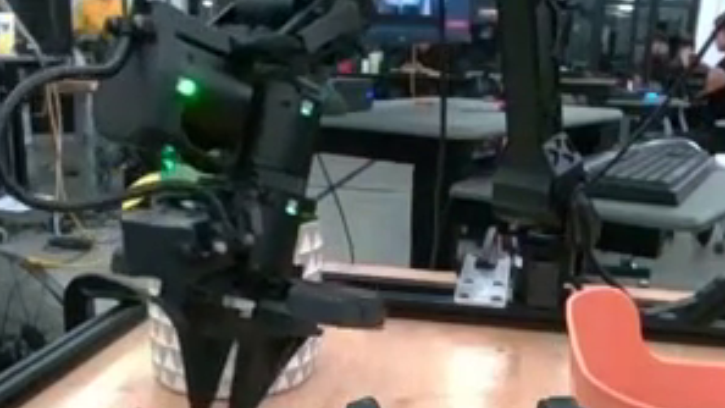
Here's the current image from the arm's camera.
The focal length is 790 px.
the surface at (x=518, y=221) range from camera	29 inches.
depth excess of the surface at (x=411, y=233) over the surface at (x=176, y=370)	25 inches.
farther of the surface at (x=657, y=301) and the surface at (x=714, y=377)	The surface at (x=657, y=301).
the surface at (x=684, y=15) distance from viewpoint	175 inches.
